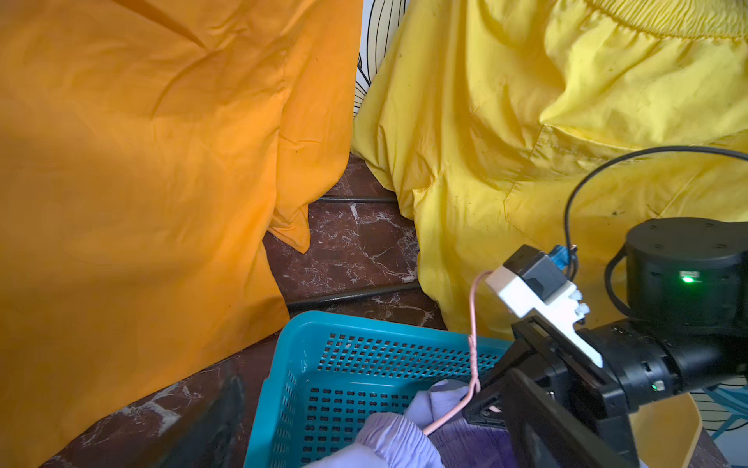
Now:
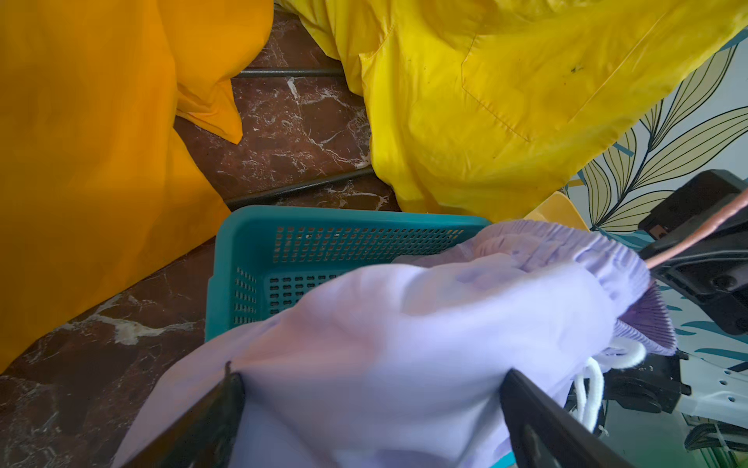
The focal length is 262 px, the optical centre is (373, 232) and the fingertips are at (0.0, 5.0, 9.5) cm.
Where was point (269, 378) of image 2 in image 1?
out of view
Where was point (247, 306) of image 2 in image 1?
[287, 417]
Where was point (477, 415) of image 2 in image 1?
out of view
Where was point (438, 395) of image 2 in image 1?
out of view
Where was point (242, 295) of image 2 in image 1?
[287, 403]
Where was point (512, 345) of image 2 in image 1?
out of view
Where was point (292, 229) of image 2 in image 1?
[342, 337]
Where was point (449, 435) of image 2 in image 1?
out of view
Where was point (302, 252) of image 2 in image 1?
[347, 362]
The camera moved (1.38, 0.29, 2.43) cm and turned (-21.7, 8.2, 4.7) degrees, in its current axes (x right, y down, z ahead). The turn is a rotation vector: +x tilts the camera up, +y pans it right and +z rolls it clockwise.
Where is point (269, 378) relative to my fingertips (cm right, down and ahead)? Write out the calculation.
In image 1: out of view, so can't triangulate
Depth by eye: about 8.9 cm
Right of the camera: about -3.5 cm
Down from the camera: about 4.6 cm
From the fingertips = (right, down, depth) - fingertips = (-3.5, 4.6, 8.9) - (0.0, 5.0, 9.5) = (-3.5, -0.4, -0.6) cm
Would the fingertips close on that exact spot? maybe
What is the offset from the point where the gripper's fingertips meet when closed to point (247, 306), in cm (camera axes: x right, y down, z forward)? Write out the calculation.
In image 1: (287, 417)
Lens distortion: small, but non-square pixels can throw off triangulation
Depth by eye: about 27.2 cm
Right of the camera: about -13.0 cm
Down from the camera: about 7.2 cm
From the fingertips = (right, down, depth) - fingertips = (-13.0, 7.2, 27.2) - (0.0, 5.0, 9.5) = (-13.0, 2.2, 17.7) cm
Would the fingertips close on that exact spot? no
